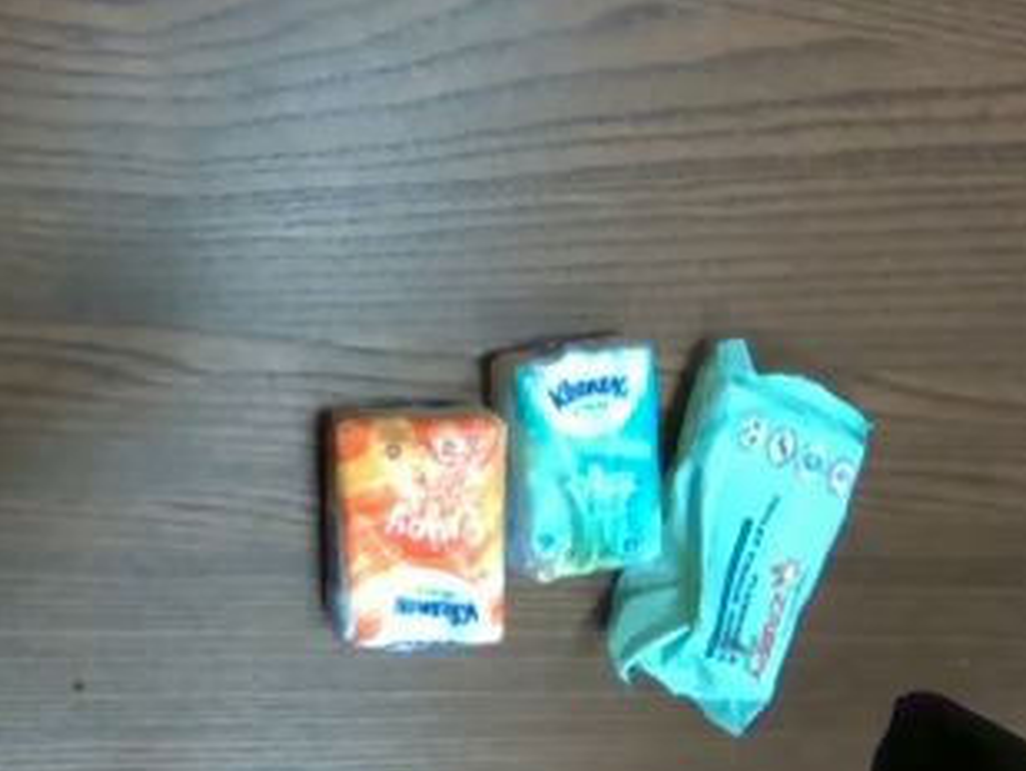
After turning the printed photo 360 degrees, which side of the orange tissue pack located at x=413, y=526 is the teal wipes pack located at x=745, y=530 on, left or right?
Right
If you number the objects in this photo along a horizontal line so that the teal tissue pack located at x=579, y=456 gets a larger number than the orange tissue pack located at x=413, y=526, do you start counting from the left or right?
Left
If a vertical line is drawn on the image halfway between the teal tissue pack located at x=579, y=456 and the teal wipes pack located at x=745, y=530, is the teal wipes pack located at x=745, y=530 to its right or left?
Right
